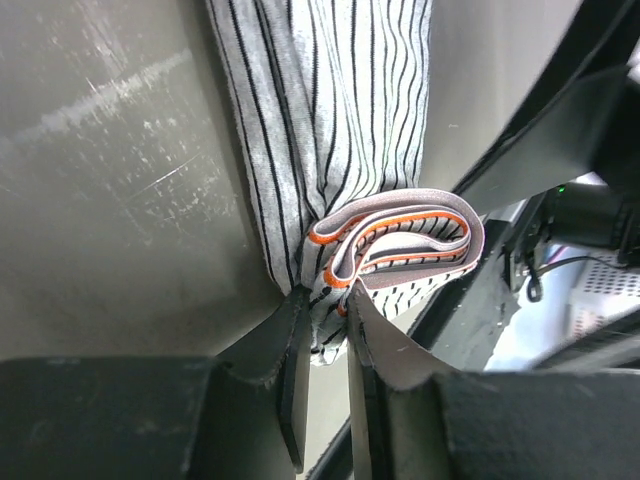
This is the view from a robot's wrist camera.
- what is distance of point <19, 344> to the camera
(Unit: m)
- Its depth is about 0.085m.
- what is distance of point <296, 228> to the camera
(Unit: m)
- Its depth is about 0.124m.
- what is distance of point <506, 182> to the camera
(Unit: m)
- Its depth is about 0.171m.
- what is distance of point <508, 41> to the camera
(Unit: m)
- Its depth is about 0.242m.
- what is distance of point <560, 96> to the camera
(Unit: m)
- Its depth is about 0.143m.
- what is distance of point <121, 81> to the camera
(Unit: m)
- Its depth is about 0.088m.
